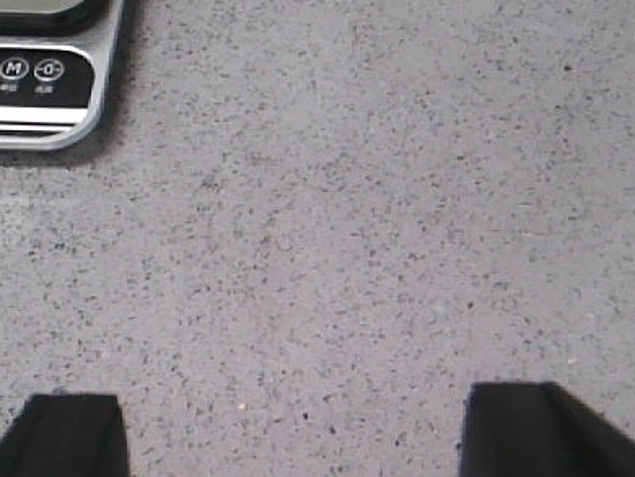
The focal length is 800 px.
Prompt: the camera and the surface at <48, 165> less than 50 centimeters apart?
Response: yes

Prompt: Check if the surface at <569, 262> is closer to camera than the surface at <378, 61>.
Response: yes

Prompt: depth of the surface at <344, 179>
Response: 32.9 centimeters

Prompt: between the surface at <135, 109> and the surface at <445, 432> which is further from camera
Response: the surface at <135, 109>

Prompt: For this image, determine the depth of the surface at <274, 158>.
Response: 33.3 centimeters

